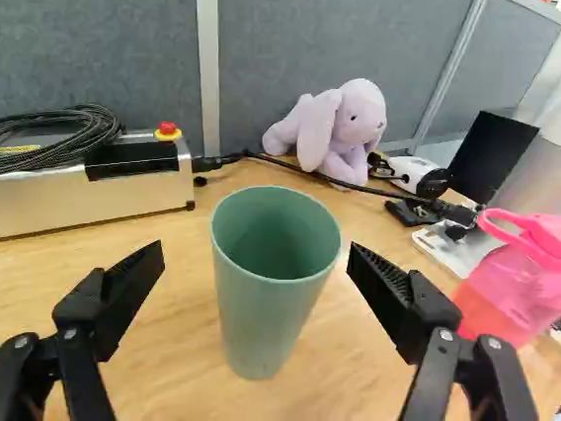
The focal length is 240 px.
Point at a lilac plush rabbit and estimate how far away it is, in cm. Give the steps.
Position in the image: (343, 128)
Edge pixels: (310, 171), (340, 86)
Size in pixels = sqrt((340 - 310)^2 + (171 - 86)^2) = 90 px
Physical size ≈ 16.4 cm
Distance from the camera = focal length * physical size / size in pixels = 240 * 16.4 / 90 = 43.7 cm
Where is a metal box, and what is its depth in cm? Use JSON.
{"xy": [32, 202], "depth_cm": 30.2}
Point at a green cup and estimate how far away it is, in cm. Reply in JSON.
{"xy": [268, 322], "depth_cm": 14.3}
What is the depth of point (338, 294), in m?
0.298
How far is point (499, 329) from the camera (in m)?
0.202
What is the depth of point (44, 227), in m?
0.331
